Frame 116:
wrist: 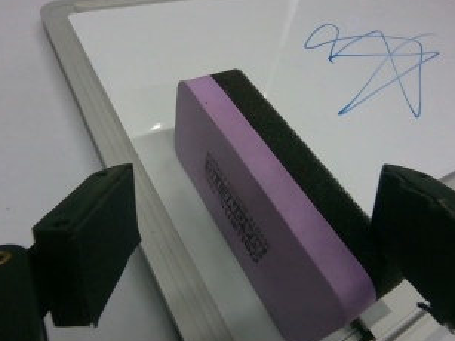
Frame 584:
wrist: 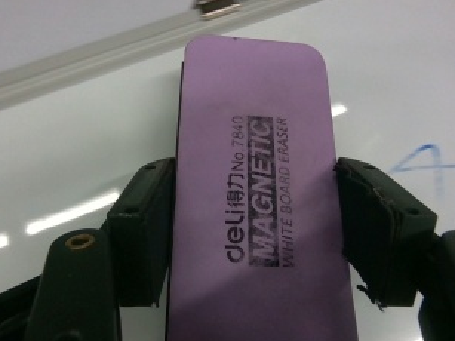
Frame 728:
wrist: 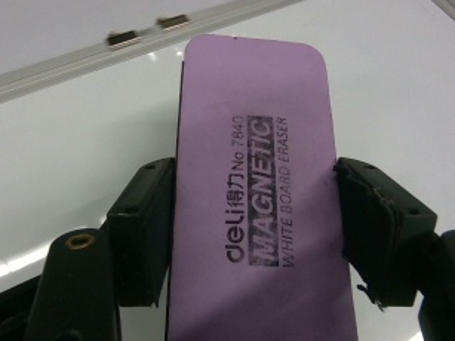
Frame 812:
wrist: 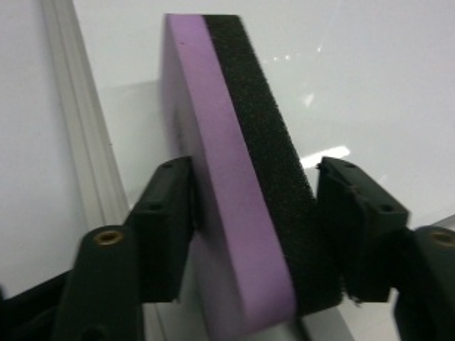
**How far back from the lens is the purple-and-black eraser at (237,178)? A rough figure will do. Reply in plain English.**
Somewhere near 9 centimeters.

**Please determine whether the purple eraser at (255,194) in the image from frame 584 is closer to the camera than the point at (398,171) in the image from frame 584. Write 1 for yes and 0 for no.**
1

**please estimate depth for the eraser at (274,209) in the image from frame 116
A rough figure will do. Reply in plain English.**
Somewhere near 11 centimeters.

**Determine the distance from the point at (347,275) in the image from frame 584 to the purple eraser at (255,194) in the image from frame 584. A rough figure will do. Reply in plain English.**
Around 3 centimeters, point to point.

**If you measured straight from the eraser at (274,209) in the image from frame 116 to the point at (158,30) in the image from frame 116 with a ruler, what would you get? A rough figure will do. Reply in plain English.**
Somewhere around 20 centimeters.

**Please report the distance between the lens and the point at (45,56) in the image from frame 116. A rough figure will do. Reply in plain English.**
Roughly 21 centimeters from the viewpoint.

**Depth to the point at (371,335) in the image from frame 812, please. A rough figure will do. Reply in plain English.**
12 centimeters from the camera.

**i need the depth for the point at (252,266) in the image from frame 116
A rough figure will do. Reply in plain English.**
It's about 13 centimeters away.

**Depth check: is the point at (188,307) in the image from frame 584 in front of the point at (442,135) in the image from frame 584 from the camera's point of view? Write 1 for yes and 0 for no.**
1

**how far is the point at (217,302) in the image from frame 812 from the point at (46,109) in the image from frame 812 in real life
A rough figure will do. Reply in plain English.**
~13 centimeters

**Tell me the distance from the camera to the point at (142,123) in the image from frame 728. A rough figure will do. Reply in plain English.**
17 centimeters or so.

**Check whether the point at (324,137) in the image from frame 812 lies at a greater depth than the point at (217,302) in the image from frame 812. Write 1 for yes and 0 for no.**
1

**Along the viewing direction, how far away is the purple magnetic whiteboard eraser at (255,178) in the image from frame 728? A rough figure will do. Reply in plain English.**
It's 9 centimeters away.

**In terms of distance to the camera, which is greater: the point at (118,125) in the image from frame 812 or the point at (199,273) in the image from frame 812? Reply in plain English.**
The point at (118,125) in the image from frame 812 is farther.

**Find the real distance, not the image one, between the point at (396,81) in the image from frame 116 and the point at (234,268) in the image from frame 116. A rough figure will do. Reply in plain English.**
Approximately 21 centimeters.

